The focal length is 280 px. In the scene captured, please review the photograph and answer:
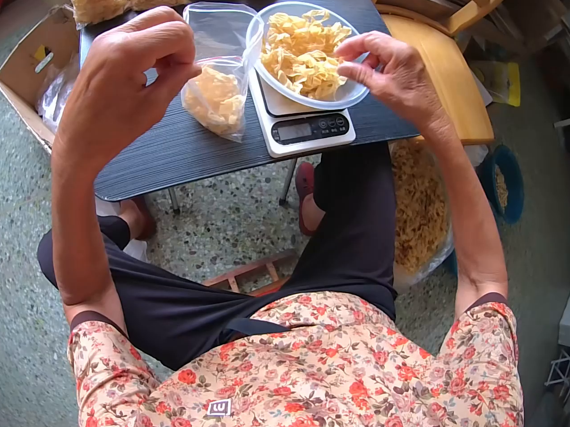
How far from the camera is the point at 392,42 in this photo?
0.222 meters

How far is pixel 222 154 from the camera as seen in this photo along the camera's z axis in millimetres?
361

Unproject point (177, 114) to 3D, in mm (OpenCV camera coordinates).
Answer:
(-143, -136, 338)

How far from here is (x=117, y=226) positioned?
544mm

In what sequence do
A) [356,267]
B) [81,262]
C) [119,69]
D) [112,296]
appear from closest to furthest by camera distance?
1. [119,69]
2. [81,262]
3. [112,296]
4. [356,267]

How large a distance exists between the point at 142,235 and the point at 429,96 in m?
0.779

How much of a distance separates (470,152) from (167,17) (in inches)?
50.51

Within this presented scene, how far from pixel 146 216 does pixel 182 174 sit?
504 millimetres

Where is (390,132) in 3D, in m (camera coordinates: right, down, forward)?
(0.185, -0.140, 0.442)

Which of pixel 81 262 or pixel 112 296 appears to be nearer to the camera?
pixel 81 262

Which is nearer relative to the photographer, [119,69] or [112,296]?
[119,69]

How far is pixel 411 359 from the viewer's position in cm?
24.1

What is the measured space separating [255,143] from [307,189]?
512 millimetres

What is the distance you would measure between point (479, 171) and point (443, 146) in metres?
1.356

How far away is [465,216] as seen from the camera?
269 millimetres

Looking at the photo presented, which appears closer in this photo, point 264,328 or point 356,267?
point 264,328

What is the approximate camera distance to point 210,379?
9.87 inches

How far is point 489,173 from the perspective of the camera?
1182 mm

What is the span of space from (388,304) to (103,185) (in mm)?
515

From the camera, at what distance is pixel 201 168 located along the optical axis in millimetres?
351

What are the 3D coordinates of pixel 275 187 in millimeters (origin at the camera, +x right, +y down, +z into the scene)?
(-30, -85, 909)

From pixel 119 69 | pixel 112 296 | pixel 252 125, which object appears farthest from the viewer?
pixel 252 125

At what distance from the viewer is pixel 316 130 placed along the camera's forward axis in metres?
0.378
